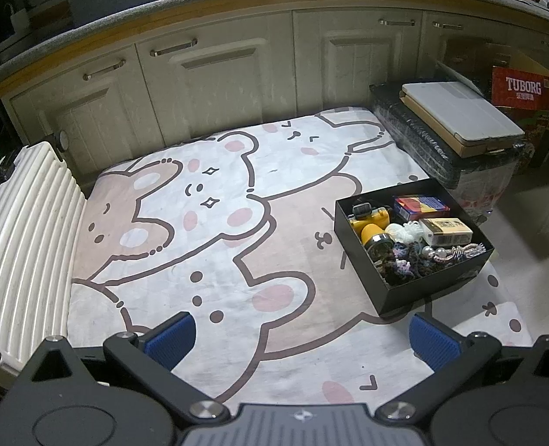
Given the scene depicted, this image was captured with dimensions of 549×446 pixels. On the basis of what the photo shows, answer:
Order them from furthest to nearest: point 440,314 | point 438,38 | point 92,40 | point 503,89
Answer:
point 438,38
point 503,89
point 92,40
point 440,314

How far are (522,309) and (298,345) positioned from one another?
0.536 m

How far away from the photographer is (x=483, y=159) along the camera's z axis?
0.538 metres

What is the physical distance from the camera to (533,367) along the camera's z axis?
0.059m

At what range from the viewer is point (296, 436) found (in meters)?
0.052

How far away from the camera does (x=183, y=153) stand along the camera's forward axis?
744 mm

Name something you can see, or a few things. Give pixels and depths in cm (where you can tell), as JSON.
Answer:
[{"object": "box", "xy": [429, 292], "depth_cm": 42.8}, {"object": "ribbed suitcase", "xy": [20, 235]}]

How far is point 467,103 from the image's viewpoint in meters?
0.597

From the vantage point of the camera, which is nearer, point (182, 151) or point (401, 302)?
point (401, 302)

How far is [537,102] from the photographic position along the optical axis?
0.627 meters

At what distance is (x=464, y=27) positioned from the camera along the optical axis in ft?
2.204

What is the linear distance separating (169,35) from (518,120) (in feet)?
2.913

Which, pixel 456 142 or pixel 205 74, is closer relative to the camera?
pixel 456 142

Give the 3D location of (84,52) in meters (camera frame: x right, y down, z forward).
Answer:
(-0.406, -0.362, 0.529)

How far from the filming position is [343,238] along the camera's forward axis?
1.634 feet

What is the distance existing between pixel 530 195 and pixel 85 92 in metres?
1.250

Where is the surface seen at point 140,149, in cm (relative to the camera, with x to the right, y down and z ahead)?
(-34.3, -18.9, 76.7)

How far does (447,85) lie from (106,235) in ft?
2.764
